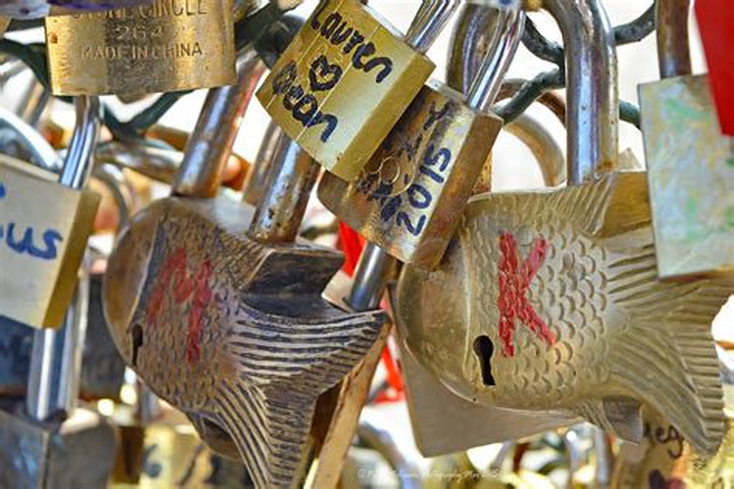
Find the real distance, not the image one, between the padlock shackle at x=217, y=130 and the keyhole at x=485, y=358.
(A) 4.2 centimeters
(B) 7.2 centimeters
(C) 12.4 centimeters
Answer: (C) 12.4 centimeters
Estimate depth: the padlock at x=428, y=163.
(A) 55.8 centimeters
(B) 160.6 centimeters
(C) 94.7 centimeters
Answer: (A) 55.8 centimeters
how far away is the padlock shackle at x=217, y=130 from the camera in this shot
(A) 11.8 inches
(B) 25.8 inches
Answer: (B) 25.8 inches
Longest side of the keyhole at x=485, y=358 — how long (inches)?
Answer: 0.4 inches
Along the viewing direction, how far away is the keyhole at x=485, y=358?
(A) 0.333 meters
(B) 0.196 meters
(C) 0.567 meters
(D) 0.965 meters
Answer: (C) 0.567 meters
